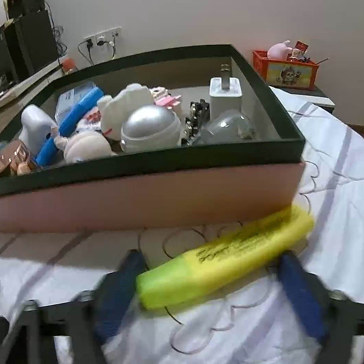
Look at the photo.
Would you say the box at (131, 199) is behind the point at (90, 304), depth-wise, from the camera's view? Return a boolean.
Answer:
True
Quick one: depth of the point at (172, 305), in inches?
Answer:
3.8
what depth is the point at (201, 254) at
Report lengths in inches.
Answer:
3.9
